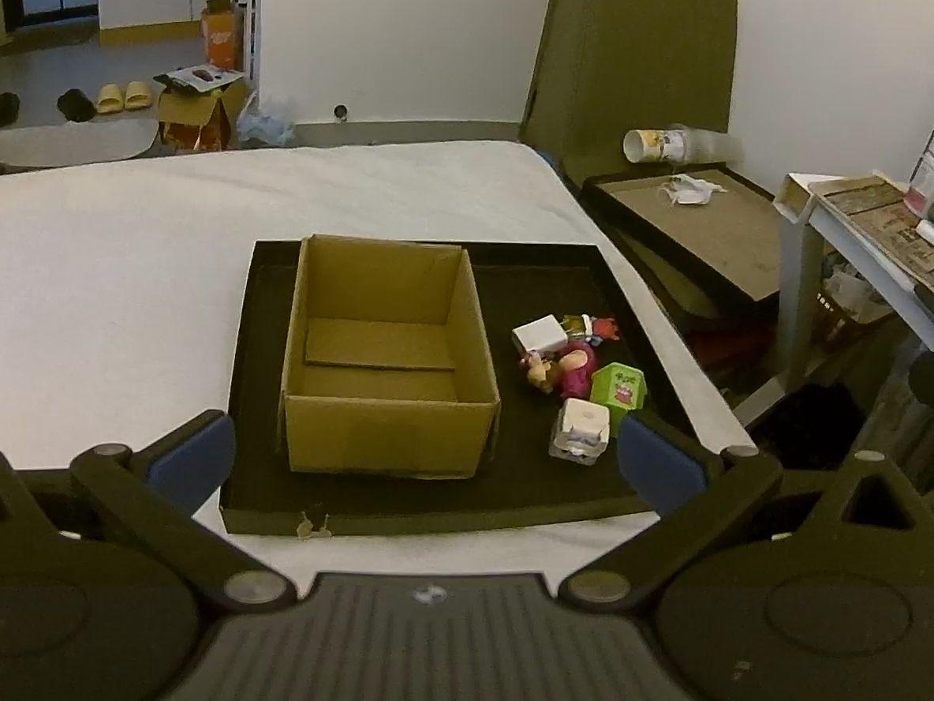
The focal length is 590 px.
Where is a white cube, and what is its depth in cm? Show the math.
Location: (583, 430)
Opposite edges: (573, 463), (588, 401)
Apparent size = √((588 - 573)² + (463 - 401)²) = 64 px
Physical size ≈ 5.4 cm
Distance from the camera = focal length × physical size / apparent size = 590 × 5.4 / 64 = 49.8 cm
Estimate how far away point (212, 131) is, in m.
1.621
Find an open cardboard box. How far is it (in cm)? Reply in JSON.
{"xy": [390, 355], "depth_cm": 54.6}
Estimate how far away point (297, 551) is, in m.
0.392
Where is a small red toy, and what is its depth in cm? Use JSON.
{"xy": [599, 328], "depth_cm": 59.4}
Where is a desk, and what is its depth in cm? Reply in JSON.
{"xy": [910, 253], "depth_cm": 42.6}
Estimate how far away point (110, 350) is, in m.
0.513
